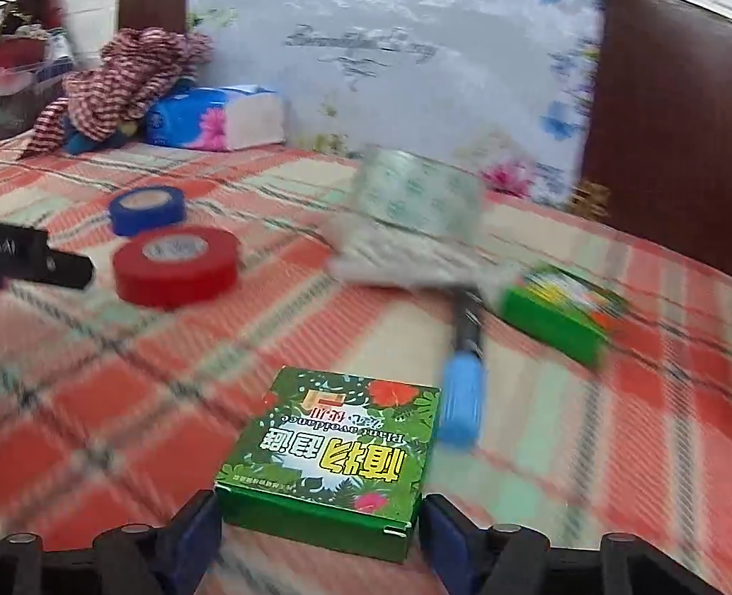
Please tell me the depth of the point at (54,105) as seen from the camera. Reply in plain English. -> It's roughly 20.0 inches from the lens.
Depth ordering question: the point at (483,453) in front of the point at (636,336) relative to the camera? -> Yes.
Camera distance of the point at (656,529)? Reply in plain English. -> It's 6.4 inches away.
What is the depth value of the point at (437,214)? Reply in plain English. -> Estimated at 12.5 inches.
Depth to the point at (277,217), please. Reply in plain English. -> Looks like 14.5 inches.
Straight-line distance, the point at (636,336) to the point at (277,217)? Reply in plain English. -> That's roughly 9.9 inches.
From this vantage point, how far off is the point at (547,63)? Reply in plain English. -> I'd estimate 17.4 inches.
